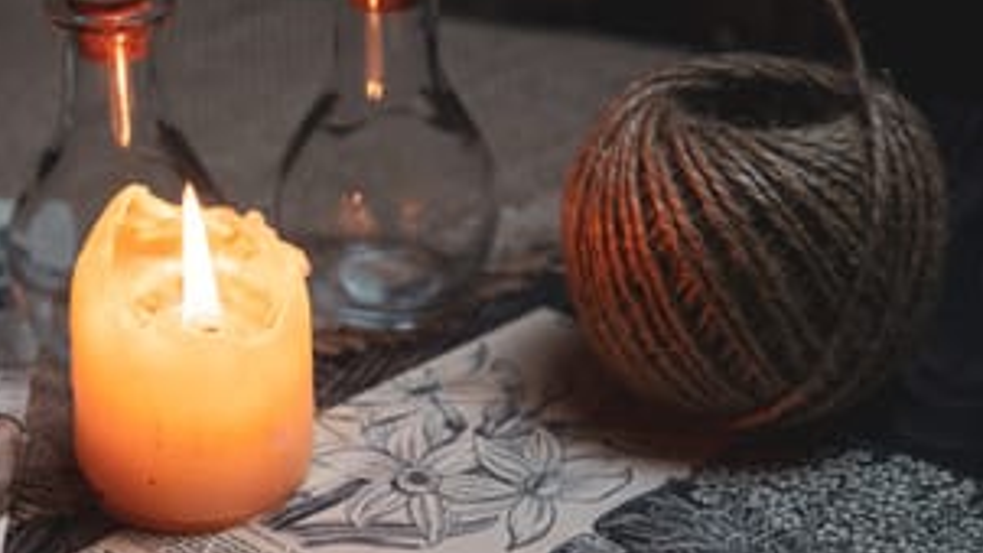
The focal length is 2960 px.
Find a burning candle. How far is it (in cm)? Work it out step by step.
Position in the image: (190, 362)
Edge pixels: (187, 190), (203, 528)
Size in the image = √((203 − 187)² + (528 − 190)²) = 338 px
Actual size ≈ 7.1 cm
Distance = focal length × actual size / size in the image = 2960 × 7.1 / 338 = 62.2 cm
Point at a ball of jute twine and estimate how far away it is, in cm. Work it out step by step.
Position in the image: (756, 235)
Edge pixels: (590, 346), (926, 121)
Size in the image = √((926 − 590)² + (346 − 121)²) = 404 px
Actual size ≈ 8.6 cm
Distance = focal length × actual size / size in the image = 2960 × 8.6 / 404 = 63.0 cm
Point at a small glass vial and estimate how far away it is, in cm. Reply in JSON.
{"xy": [96, 134], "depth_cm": 67.9}
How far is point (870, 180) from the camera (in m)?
0.616
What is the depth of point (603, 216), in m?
0.639
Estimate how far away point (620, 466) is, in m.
0.658
